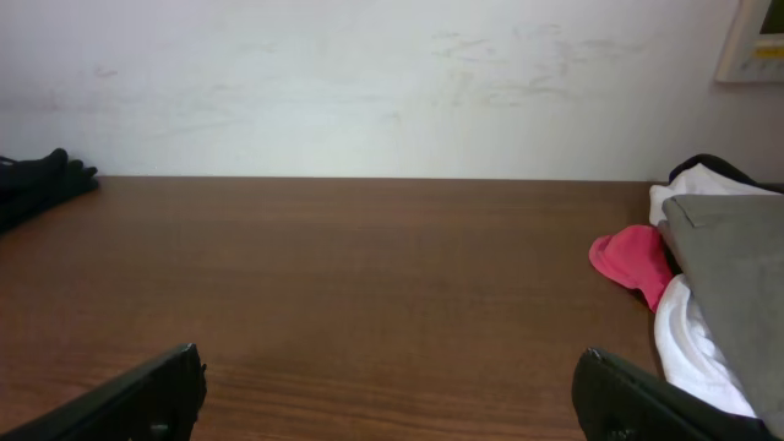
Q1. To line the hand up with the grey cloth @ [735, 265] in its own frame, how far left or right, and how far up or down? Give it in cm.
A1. 29.1 centimeters to the right, 10.2 centimeters down

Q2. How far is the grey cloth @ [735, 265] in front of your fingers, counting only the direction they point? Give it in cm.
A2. 21.6 centimeters

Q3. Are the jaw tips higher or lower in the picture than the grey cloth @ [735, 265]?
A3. lower

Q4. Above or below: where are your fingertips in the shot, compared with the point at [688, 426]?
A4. above

